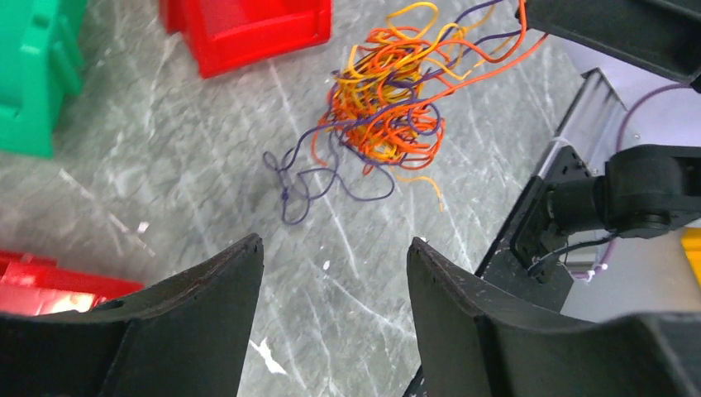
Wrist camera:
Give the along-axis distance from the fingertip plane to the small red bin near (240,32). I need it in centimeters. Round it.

about 18 centimeters

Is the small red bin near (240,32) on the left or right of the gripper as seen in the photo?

left

